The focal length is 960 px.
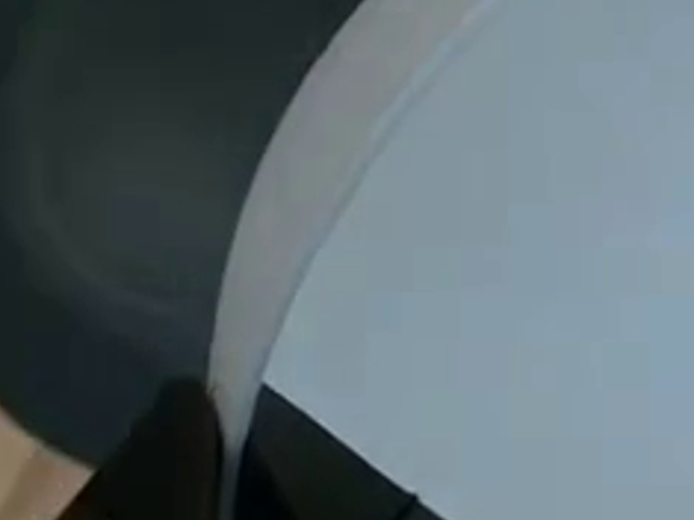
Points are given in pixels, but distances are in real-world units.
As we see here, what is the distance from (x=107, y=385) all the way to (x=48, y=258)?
0.042m

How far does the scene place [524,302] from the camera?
0.137m

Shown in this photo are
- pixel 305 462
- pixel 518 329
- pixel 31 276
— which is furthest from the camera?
pixel 31 276

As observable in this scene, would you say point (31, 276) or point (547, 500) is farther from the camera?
point (31, 276)

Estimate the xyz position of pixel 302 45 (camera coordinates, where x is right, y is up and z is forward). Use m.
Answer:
(-0.013, 0.058, 0.263)

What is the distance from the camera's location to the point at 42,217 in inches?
10.11

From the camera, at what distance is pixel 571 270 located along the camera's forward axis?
140 millimetres

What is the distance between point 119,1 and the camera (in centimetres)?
24.4

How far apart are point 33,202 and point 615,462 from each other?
0.168m

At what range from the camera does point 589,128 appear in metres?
0.132

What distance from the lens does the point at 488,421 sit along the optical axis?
0.139 m

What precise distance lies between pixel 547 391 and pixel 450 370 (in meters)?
0.018

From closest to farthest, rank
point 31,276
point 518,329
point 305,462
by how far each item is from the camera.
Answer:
point 305,462, point 518,329, point 31,276

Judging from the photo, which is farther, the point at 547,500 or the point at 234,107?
the point at 234,107

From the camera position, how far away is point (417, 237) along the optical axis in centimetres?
12.4

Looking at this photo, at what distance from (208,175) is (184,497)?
20.1 centimetres

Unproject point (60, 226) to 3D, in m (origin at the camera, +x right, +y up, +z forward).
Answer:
(-0.080, 0.010, 0.259)

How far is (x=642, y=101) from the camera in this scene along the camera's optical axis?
0.135 meters

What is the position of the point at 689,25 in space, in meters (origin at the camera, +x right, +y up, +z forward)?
(0.042, 0.030, 0.132)

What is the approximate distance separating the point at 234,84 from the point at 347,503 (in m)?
0.200

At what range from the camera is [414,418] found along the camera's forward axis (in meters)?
0.133
